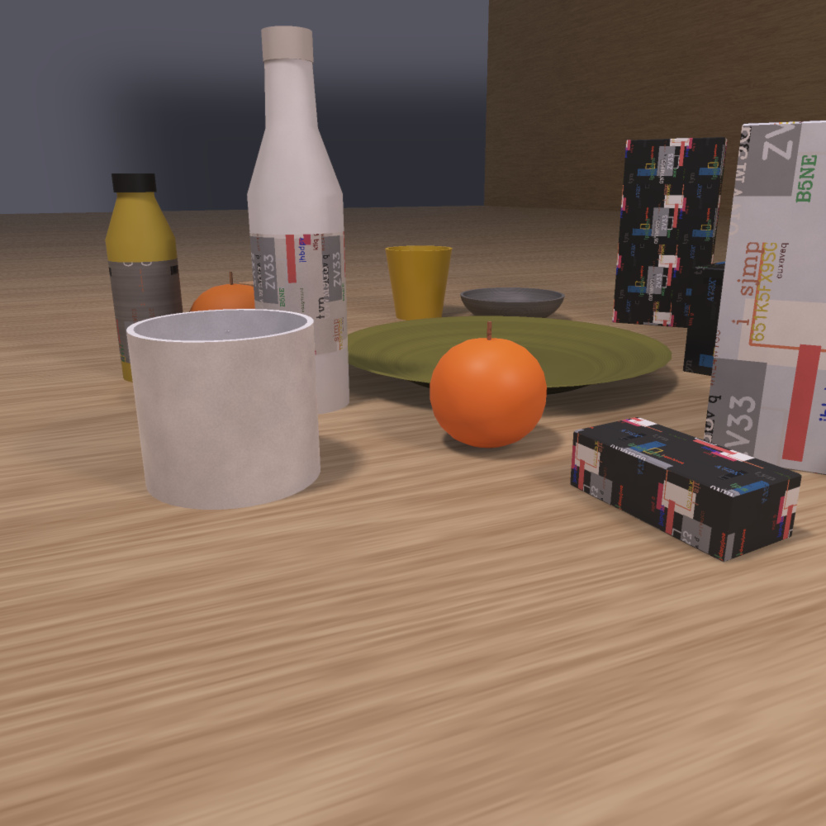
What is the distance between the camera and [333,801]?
0.17 metres

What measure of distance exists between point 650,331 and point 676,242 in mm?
94

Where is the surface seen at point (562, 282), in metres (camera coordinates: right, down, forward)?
(0.228, -0.199, 1.104)

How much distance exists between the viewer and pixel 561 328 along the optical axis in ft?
2.19

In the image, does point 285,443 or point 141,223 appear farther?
point 141,223

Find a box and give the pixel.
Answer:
[686,486]

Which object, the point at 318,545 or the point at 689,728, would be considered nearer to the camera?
the point at 689,728

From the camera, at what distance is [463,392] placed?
0.38 m

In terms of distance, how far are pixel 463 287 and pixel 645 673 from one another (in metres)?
0.88

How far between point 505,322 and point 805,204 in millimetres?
362

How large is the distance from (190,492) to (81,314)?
615 millimetres

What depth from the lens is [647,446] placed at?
327 millimetres

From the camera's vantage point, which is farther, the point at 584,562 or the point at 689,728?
the point at 584,562

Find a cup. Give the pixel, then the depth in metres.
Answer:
(418, 280), 0.779 metres

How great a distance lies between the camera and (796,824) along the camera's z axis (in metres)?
0.17

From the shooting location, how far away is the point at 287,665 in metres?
0.23

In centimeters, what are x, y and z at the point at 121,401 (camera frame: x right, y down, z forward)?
(-20.5, -0.8, 50.5)

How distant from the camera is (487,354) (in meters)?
0.38

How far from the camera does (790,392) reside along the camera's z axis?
36.6cm
